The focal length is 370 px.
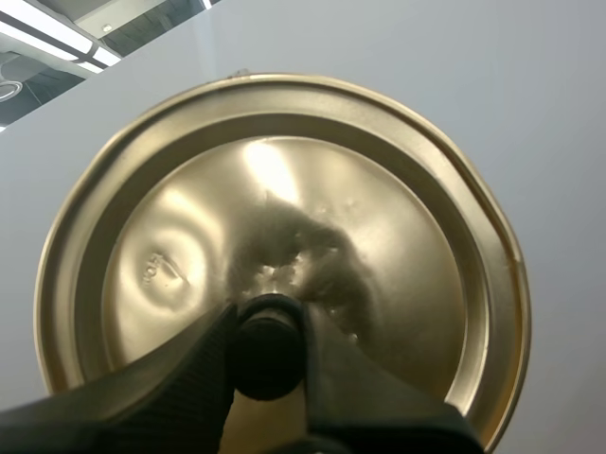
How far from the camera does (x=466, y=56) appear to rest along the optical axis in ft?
1.286

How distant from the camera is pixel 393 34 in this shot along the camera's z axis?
39.9cm

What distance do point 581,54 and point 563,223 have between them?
0.178 m

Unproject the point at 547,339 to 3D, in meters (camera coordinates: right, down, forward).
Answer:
(0.266, 0.130, 0.405)

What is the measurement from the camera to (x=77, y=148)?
0.435 m

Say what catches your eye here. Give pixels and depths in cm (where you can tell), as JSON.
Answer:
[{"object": "lid knob", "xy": [270, 355], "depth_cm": 10.8}, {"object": "round gold lid", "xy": [285, 189]}]

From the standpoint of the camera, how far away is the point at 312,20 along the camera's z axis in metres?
0.406

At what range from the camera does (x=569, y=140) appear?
1.245 feet

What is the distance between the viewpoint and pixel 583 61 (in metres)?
0.381

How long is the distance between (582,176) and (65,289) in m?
0.449

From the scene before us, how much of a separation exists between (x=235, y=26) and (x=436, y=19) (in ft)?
0.724

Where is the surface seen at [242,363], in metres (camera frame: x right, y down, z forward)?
(-0.019, 0.042, 0.108)

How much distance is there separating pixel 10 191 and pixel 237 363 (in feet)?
1.536

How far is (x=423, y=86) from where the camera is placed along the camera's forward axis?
1.294 ft

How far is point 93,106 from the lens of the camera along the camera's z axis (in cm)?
43.0
